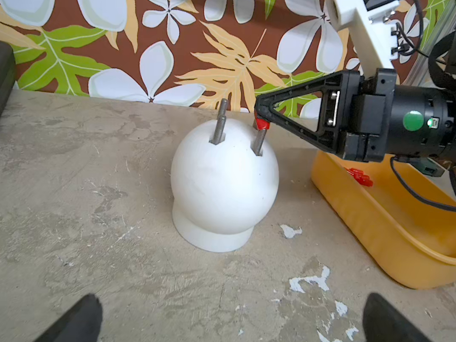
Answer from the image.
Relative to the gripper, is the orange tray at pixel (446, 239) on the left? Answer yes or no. No.
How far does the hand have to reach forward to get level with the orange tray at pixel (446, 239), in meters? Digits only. 0.250
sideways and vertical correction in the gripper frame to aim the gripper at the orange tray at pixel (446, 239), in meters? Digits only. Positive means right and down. 0.305, 0.207
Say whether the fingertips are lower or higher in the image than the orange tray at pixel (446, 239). Lower.
